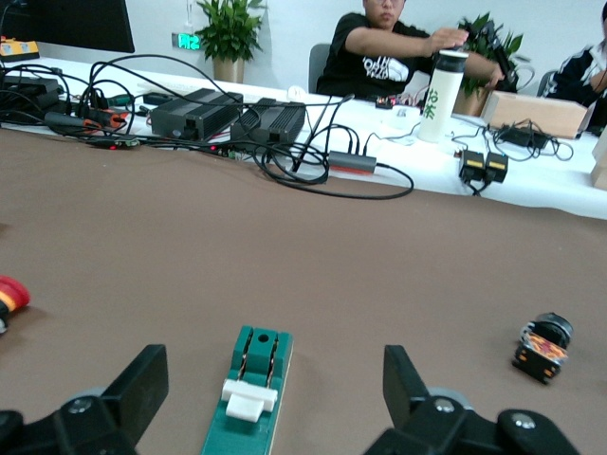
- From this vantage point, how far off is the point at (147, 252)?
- 45.4 centimetres
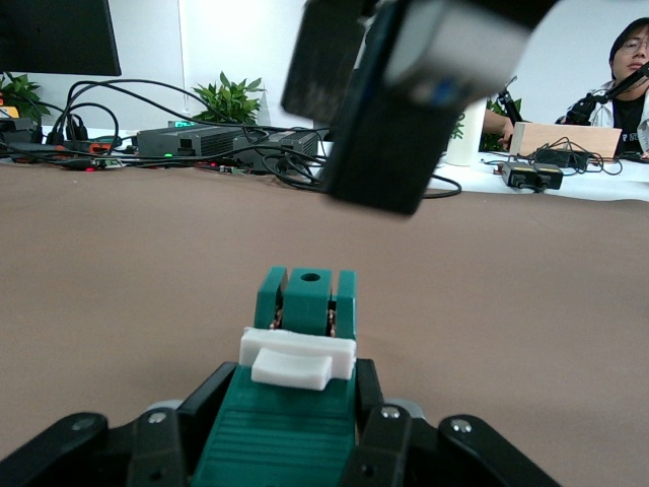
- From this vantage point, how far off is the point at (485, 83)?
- 10.1 centimetres
